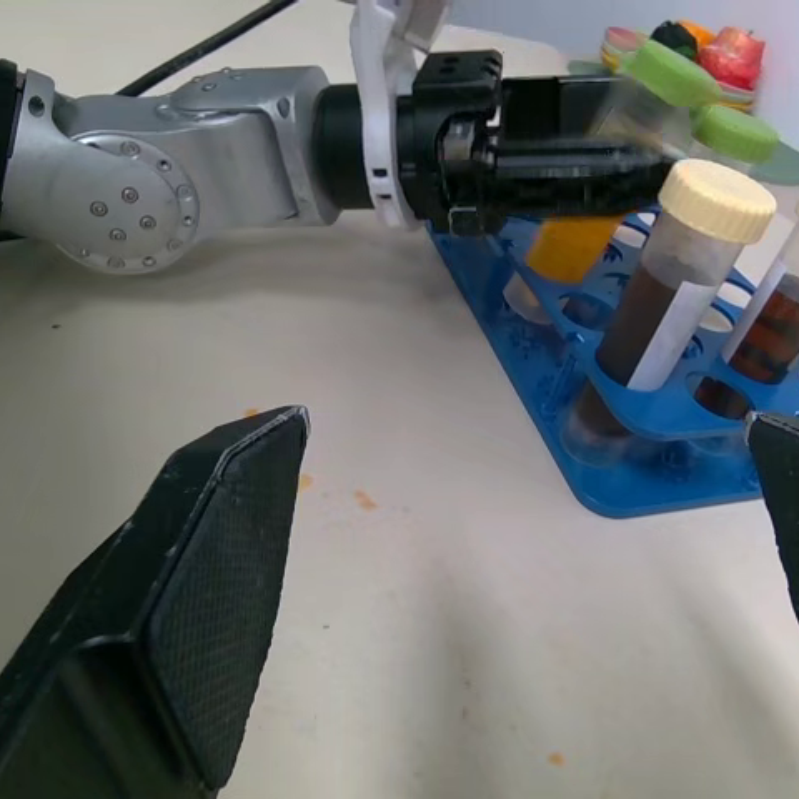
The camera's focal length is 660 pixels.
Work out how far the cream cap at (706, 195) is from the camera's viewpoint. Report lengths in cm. 19.4 cm
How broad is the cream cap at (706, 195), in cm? 3.3 cm
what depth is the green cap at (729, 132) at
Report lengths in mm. 264 mm
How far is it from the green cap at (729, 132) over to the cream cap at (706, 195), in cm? 9.1 cm
